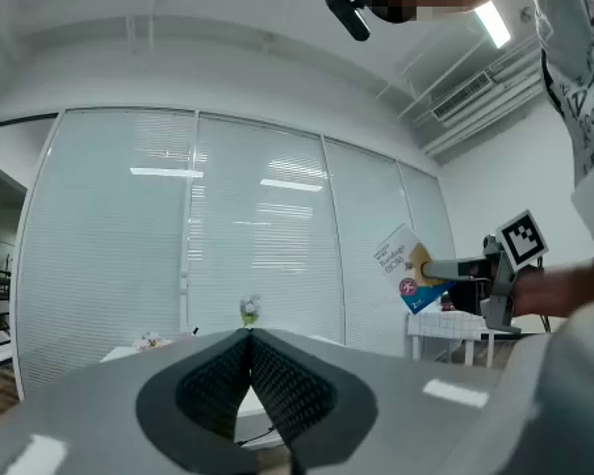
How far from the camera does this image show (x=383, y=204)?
6.422 ft

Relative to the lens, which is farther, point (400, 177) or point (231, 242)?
point (400, 177)

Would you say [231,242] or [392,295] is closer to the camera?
[231,242]

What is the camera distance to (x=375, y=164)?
2.081 m

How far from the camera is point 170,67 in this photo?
46.73 inches

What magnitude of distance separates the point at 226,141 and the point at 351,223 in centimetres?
118.1

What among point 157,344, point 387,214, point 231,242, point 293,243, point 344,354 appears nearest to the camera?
point 344,354

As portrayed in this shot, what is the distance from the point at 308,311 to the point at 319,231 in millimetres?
583

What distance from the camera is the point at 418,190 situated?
8.008 feet

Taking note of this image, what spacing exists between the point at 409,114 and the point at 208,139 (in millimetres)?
3469

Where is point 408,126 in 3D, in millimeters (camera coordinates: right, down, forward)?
(1892, -1783, 2929)

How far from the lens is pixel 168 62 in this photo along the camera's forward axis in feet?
3.909

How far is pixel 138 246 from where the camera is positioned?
873 mm

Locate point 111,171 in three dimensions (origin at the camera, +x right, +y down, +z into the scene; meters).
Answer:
(-1.125, -0.424, 0.850)

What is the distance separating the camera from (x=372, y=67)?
6.847 feet

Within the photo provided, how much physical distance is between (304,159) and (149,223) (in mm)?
1270

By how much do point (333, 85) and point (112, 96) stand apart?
2419mm

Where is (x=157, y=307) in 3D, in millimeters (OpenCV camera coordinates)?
(-736, 391, 860)

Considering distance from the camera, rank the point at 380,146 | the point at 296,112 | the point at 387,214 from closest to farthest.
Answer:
1. the point at 296,112
2. the point at 387,214
3. the point at 380,146

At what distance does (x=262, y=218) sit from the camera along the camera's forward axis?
129.2cm

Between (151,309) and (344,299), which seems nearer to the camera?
(151,309)

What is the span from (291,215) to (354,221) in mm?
596

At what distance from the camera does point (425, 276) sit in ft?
1.037
